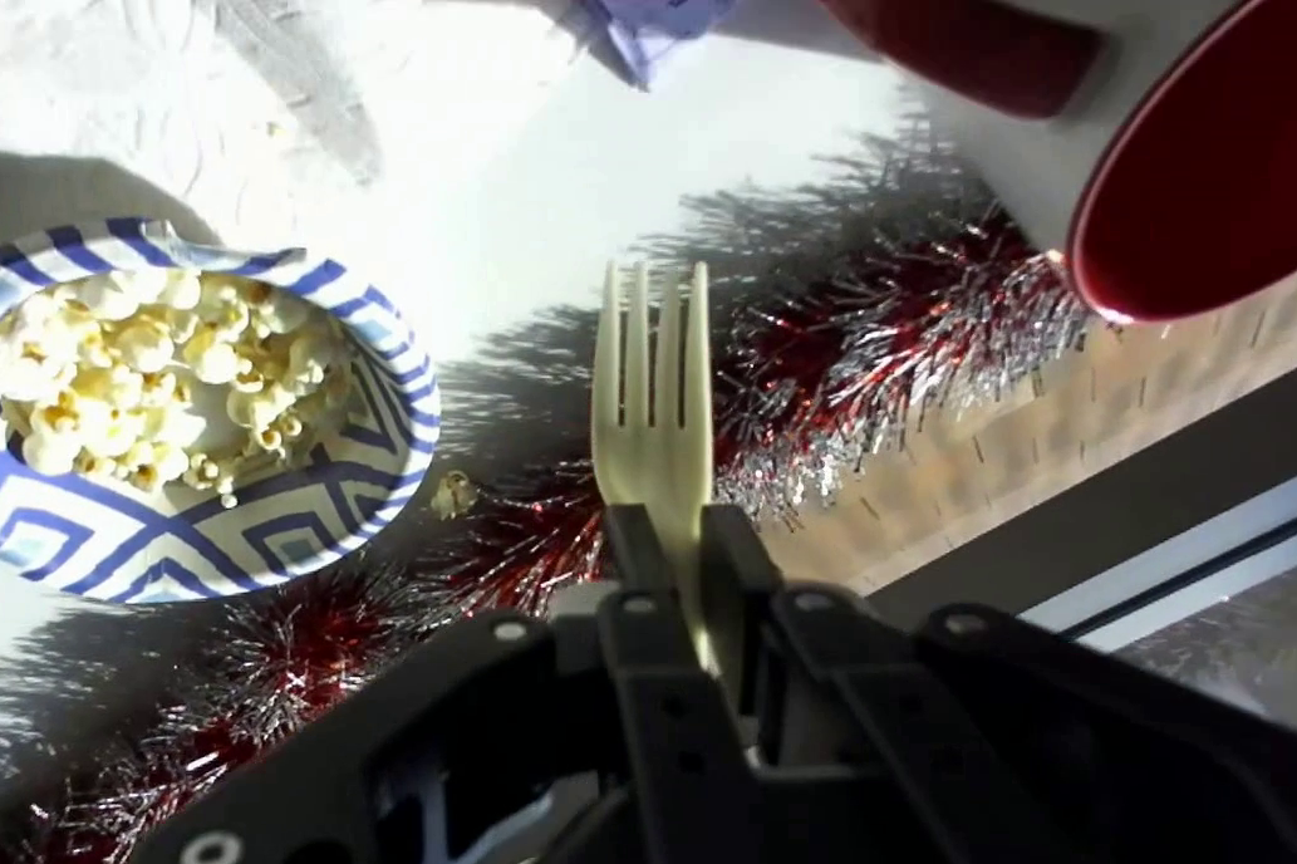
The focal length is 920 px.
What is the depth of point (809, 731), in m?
0.113
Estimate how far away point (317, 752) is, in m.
0.097
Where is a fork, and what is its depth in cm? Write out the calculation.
Location: (649, 397)
Edges: (594, 469), (711, 467)
Size in pixels = sqrt((711 - 594)^2 + (469 - 467)^2) = 117 px
Actual size: about 2.3 cm
Depth = focal length * actual size / size in pixels = 920 * 2.3 / 117 = 18.1 cm
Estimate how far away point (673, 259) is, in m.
0.313
